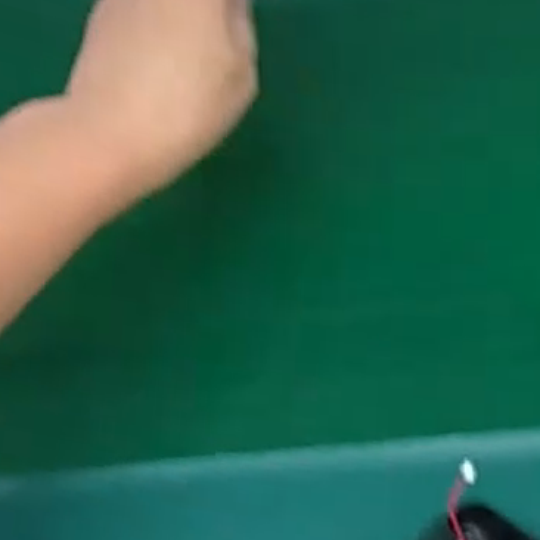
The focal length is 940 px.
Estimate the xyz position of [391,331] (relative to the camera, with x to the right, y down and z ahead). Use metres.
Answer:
(0.066, 0.033, 0.507)

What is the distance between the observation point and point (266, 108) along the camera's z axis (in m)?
0.499

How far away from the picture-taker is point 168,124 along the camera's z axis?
0.350 metres

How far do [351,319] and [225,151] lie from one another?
0.107 meters

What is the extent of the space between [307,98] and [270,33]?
0.118ft

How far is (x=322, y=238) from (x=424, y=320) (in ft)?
0.239

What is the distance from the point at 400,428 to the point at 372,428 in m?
0.017

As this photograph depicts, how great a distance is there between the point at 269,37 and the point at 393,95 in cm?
7.3

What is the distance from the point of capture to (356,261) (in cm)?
50.6

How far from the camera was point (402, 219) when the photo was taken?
51.8 centimetres

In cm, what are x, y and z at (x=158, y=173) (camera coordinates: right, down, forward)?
(-3.8, -3.3, 34.7)

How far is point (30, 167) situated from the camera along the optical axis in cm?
31.8

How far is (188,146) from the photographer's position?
1.161ft

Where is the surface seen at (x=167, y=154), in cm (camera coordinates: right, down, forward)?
(-3.5, -4.0, 34.9)

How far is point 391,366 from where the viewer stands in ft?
1.651

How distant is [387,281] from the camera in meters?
0.510

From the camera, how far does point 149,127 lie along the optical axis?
1.136 feet
